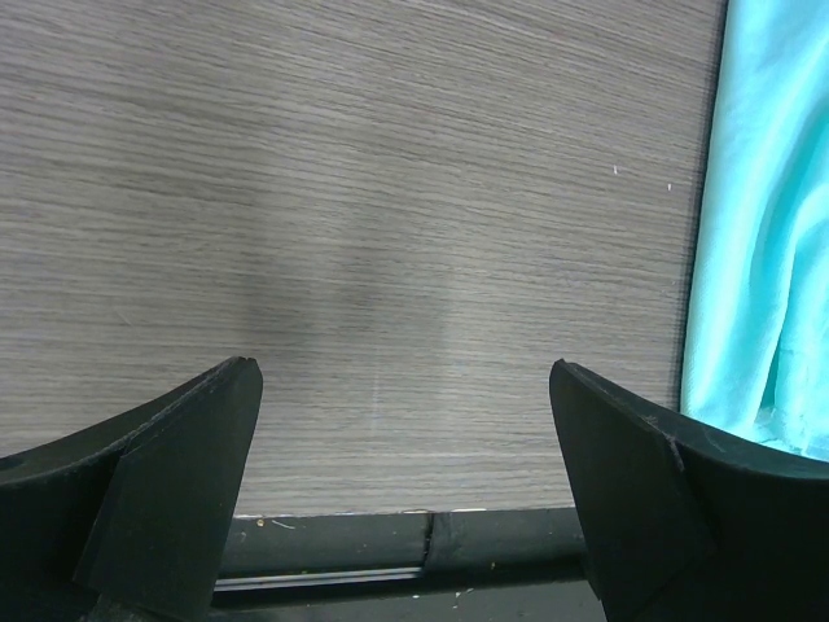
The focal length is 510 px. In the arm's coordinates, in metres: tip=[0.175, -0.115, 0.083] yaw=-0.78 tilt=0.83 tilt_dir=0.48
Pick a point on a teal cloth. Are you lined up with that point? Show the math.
Teal cloth: pixel (755, 375)
Going straight down, the gripper lands at: (352, 340)
Gap right in the image ≈ 0.216 m
Gap up in the image ≈ -0.027 m
Image right, in the arm's axes = (cos(yaw), sin(yaw)) = (cos(-0.78), sin(-0.78)) = (0.711, -0.703)
Image up, in the arm's axes = (-sin(yaw), cos(yaw)) = (0.703, 0.711)
Move = gap right · image right + gap up · image up = 0.216 · (0.711, -0.703) + (-0.027) · (0.703, 0.711) = (0.135, -0.171) m
Target = tip + move = (0.175, -0.115) + (0.135, -0.171) = (0.310, -0.286) m
Distance to move = √(0.135² + (-0.171)²) = 0.218 m
Lined up (within 0.02 m)? 0.218 ≥ 0.02, so no
